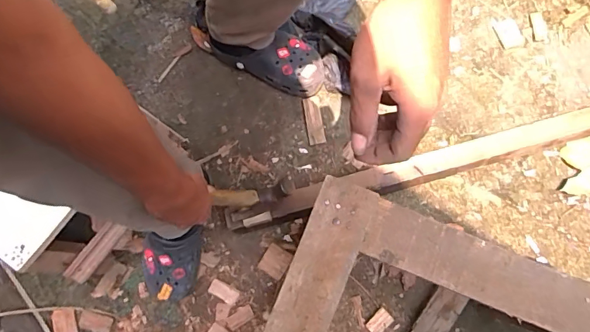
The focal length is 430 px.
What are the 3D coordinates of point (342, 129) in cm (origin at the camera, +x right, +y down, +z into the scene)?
(10.0, -7.5, 87.3)

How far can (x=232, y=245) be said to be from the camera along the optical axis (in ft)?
2.804

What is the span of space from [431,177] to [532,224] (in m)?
0.221

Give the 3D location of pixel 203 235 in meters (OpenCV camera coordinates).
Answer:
(-0.176, 0.138, 0.851)

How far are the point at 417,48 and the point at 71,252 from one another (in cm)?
69.5

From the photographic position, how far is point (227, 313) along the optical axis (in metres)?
0.825

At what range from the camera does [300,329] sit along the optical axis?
1.300 ft

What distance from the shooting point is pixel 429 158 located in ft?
2.562

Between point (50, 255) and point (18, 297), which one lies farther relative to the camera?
point (18, 297)

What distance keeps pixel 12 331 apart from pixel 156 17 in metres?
0.697

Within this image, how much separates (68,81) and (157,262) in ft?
1.744

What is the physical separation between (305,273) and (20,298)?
0.726 metres

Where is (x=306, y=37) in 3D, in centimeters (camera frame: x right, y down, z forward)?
(2.7, -27.2, 90.6)

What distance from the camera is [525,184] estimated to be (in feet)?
2.694

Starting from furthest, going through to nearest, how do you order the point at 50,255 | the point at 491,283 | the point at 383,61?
the point at 50,255
the point at 491,283
the point at 383,61

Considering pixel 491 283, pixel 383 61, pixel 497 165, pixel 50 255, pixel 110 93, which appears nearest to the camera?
pixel 383 61

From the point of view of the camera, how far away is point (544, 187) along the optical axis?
0.815 metres

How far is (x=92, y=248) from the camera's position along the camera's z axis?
2.537ft

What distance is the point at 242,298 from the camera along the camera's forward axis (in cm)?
82.7

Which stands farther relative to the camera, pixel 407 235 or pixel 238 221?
pixel 238 221

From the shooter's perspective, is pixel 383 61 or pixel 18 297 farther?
pixel 18 297

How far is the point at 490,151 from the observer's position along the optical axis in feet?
2.548

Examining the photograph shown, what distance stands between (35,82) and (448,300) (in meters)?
0.712
